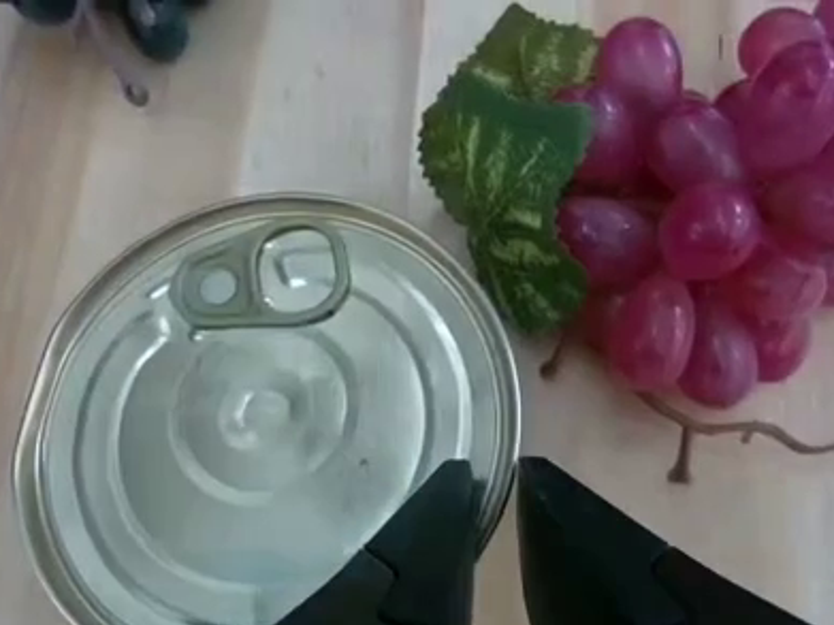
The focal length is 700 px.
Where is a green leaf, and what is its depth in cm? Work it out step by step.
Position in the image: (534, 278)
Endpoints: (492, 231), (567, 321)
Apparent span = √((567 − 492)² + (321 − 231)²) = 117 px
True span ≈ 2.5 cm
Depth = focal length × true span / apparent span = 700 × 2.5 / 117 = 15.0 cm
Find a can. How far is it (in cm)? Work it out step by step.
Position in the image: (278, 365)
Endpoints: (15, 498), (500, 323)
Apparent span = √((500 − 15)² + (498 − 323)²) = 516 px
True span ≈ 8.8 cm
Depth = focal length × true span / apparent span = 700 × 8.8 / 516 = 11.9 cm
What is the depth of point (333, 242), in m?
0.128
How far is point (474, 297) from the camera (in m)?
0.123
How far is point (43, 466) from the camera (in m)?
0.119
